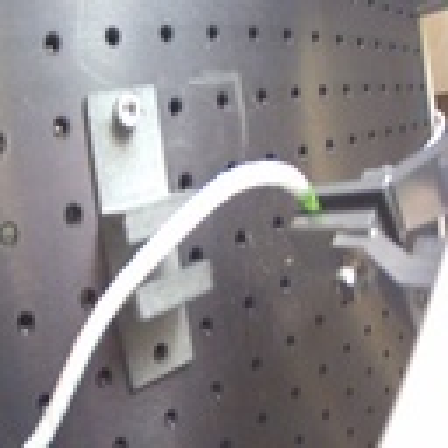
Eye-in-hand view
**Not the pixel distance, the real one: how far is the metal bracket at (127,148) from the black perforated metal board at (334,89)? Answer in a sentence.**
A straight line from the metal bracket at (127,148) to the black perforated metal board at (334,89) would be 13.8 cm long.

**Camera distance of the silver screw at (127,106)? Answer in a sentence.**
Looking through the camera, the silver screw at (127,106) is about 13.4 cm away.

